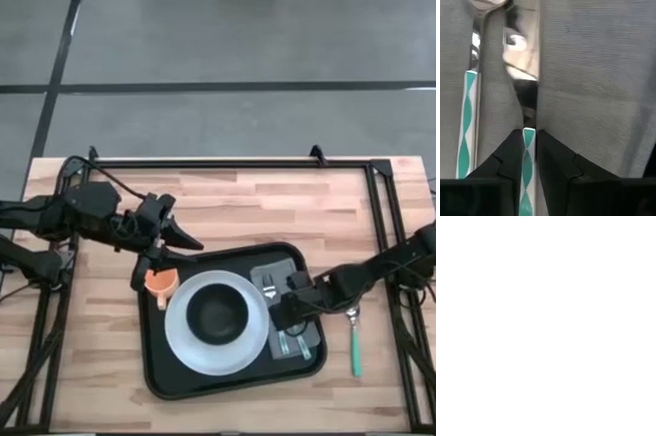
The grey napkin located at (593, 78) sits 0.086 m from the camera.
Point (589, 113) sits 0.091 m from the camera.
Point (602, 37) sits 0.081 m from the camera.
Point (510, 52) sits 0.089 m from the camera.
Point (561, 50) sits 0.085 m from the camera.
